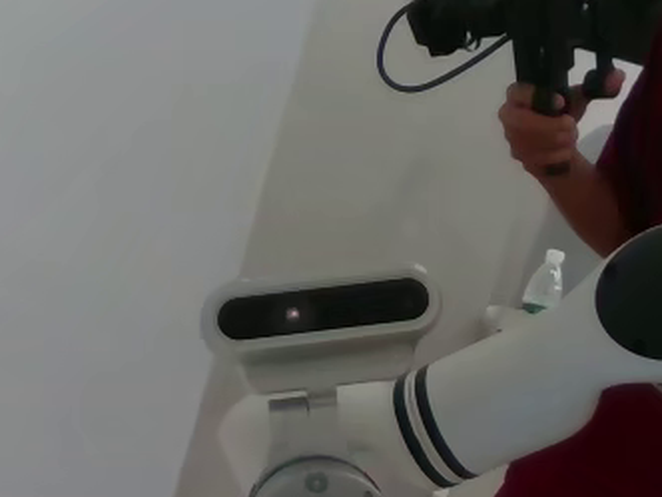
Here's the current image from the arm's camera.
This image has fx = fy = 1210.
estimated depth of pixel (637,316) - 58.4 cm.
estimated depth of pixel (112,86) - 87.0 cm.
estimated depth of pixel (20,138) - 86.1 cm.
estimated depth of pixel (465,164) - 172.9 cm.
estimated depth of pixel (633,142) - 117.2 cm.
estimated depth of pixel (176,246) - 88.5 cm.
